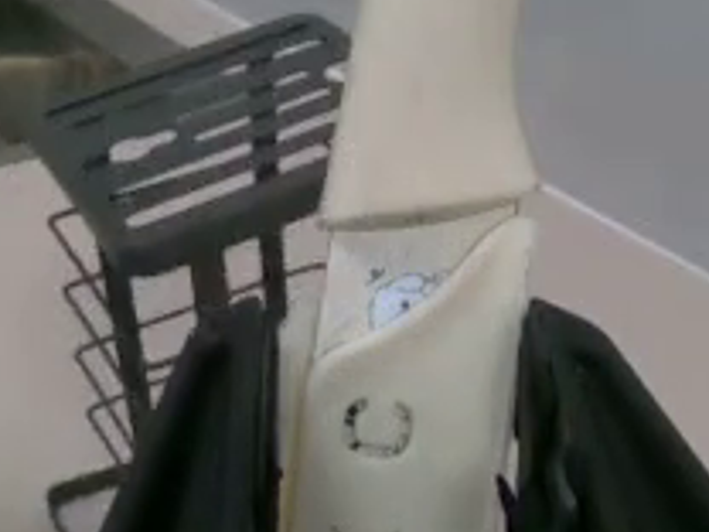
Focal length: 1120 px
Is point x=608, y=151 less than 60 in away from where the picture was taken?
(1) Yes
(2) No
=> 1
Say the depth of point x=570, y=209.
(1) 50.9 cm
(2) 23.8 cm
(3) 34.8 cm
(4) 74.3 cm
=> 4
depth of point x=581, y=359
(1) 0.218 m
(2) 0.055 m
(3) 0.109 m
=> 3
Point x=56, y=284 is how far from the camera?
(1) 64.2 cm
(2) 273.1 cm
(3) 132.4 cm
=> 1
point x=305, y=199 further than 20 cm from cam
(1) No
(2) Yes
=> 2
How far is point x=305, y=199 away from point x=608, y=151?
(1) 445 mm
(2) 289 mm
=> 1
